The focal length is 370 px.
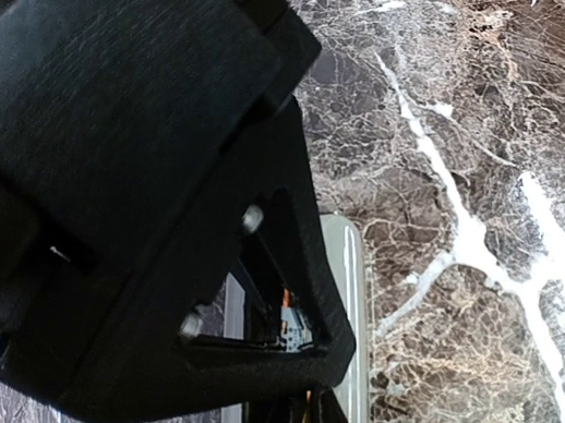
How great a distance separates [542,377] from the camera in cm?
8.8

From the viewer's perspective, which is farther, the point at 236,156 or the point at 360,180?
the point at 360,180

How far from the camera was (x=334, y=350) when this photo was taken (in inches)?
3.80

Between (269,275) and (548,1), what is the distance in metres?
0.18

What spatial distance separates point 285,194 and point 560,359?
10.0cm

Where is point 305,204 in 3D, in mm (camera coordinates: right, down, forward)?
(5, -1, 79)

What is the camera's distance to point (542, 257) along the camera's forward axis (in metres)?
0.10

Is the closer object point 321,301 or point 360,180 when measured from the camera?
point 321,301

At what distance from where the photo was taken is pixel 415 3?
0.17 meters

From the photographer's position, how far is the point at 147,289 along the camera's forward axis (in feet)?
0.16

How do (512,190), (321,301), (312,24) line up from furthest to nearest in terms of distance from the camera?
(312,24)
(512,190)
(321,301)

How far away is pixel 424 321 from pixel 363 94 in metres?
0.10

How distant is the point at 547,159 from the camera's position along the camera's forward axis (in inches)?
4.40

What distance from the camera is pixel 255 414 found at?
0.10m

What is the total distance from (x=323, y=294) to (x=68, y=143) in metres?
0.08

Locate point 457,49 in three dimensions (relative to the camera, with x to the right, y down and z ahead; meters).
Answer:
(0.079, -0.073, 0.145)

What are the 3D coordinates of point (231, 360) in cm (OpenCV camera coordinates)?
(-1.0, 2.9, 6.8)

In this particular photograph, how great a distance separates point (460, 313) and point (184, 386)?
0.09 meters

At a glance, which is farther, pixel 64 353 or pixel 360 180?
pixel 360 180

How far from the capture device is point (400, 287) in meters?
0.12

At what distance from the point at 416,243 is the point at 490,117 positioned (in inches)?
2.35

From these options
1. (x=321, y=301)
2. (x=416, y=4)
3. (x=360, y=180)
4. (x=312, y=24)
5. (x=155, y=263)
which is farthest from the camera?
(x=312, y=24)

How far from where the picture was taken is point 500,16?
5.57 inches
